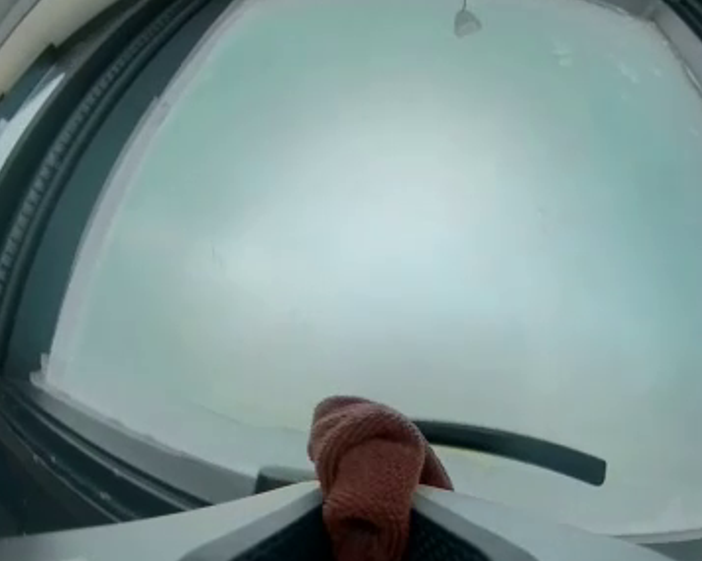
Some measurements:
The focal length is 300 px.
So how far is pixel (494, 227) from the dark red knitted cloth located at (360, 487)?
19.1 centimetres.
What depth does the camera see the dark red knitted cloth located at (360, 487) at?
6.9 centimetres.
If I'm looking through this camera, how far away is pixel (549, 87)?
25.1 centimetres.
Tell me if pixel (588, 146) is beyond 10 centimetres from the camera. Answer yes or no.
Yes.
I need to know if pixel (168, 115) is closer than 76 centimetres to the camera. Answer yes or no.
Yes.
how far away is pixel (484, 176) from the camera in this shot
21.9 centimetres.
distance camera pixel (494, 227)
20.1 centimetres.
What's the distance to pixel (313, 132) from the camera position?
27.3 centimetres.
